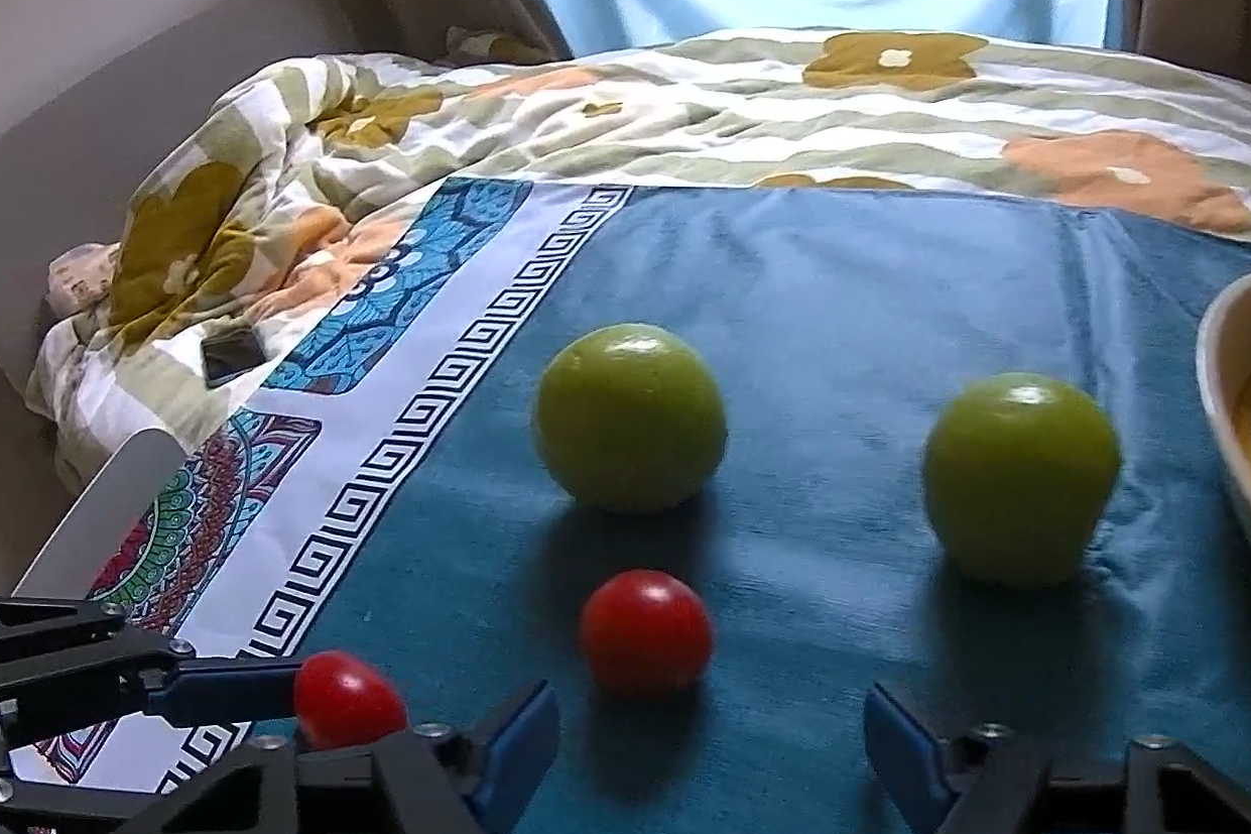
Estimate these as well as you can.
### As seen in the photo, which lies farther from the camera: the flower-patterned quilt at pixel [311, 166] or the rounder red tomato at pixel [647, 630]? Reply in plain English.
Between the flower-patterned quilt at pixel [311, 166] and the rounder red tomato at pixel [647, 630], the greater distance from the camera belongs to the flower-patterned quilt.

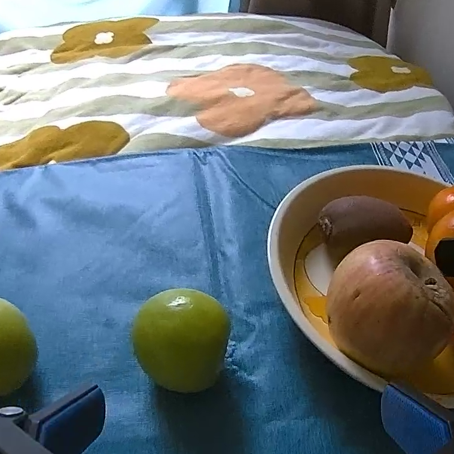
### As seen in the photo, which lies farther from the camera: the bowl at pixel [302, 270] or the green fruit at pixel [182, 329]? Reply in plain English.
Between the bowl at pixel [302, 270] and the green fruit at pixel [182, 329], the greater distance from the camera belongs to the bowl.

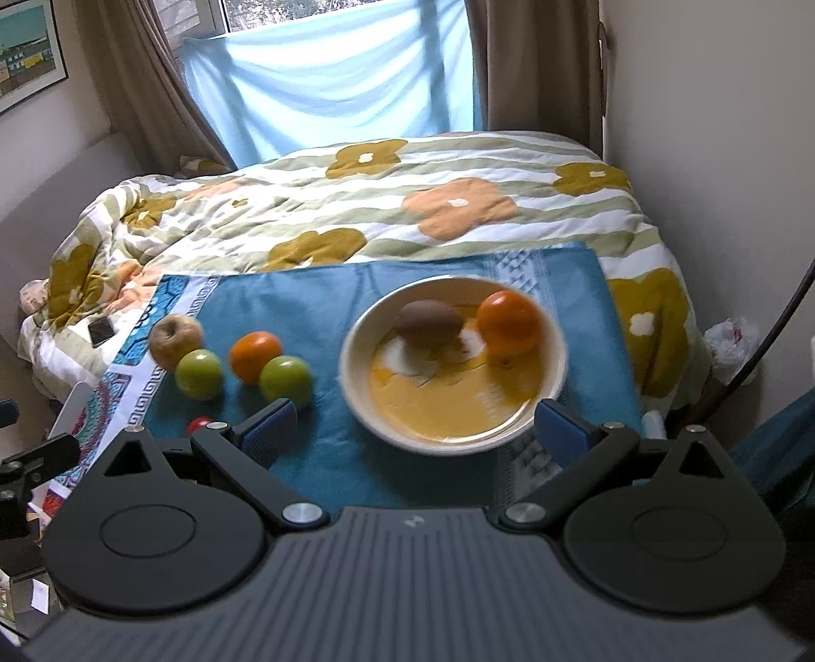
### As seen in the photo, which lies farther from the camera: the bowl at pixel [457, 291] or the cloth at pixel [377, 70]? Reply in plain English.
Between the bowl at pixel [457, 291] and the cloth at pixel [377, 70], the greater distance from the camera belongs to the cloth.

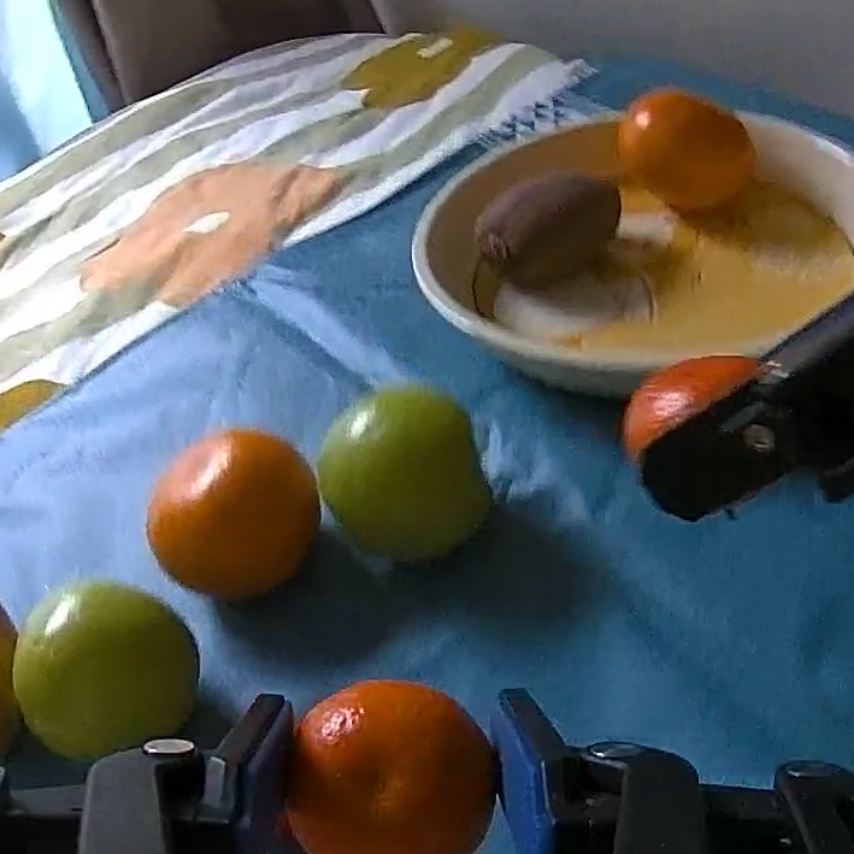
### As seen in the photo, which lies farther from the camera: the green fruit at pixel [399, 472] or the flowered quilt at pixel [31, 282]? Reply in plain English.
Between the green fruit at pixel [399, 472] and the flowered quilt at pixel [31, 282], the greater distance from the camera belongs to the flowered quilt.

